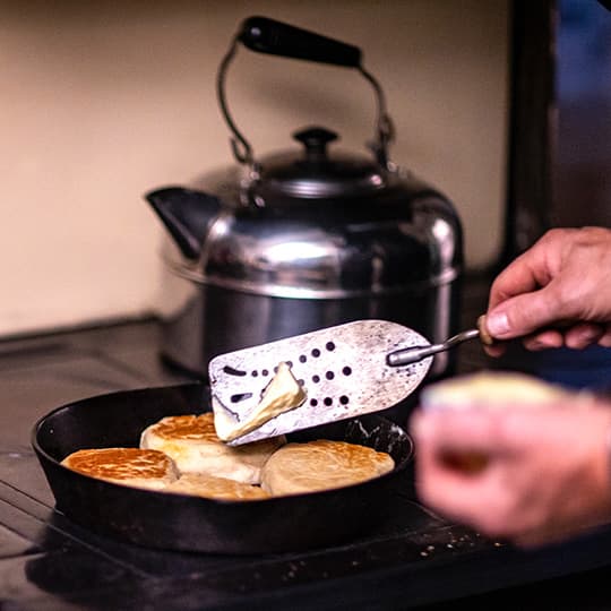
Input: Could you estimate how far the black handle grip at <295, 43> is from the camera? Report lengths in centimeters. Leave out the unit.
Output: 159.8
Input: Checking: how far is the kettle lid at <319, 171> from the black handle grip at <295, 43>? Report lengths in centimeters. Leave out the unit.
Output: 10.1
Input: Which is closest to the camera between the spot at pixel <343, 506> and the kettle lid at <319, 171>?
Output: spot at pixel <343, 506>
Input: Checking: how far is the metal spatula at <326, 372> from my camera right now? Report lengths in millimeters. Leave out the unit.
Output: 1349
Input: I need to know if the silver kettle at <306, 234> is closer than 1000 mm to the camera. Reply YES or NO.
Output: NO.
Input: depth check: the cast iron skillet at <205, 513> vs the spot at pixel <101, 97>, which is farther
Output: spot at pixel <101, 97>
